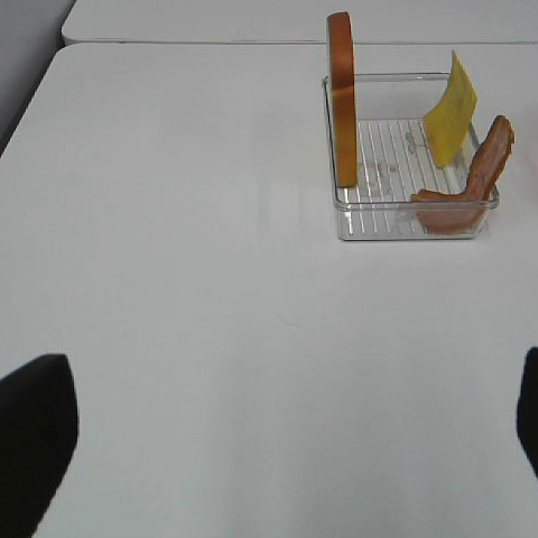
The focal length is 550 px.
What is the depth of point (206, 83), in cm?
63.3
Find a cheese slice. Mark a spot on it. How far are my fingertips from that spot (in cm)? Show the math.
Where the fingertips would meet: at (296, 389), depth ~ 12.1 cm
Cheese slice: at (447, 122), depth ~ 54.3 cm
Forward = object depth - fingertip depth = 54.3 - 12.1 = 42.2 cm
Right of the fingertips ~ 14.8 cm
Down from the fingertips ~ -15.1 cm
Total distance = sqrt(forward**2 + right**2 + down**2) = sqrt(42.2**2 + 14.8**2 + (-15.1)**2) = 47.2 cm
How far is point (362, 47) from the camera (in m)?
0.688
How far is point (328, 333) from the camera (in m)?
0.415
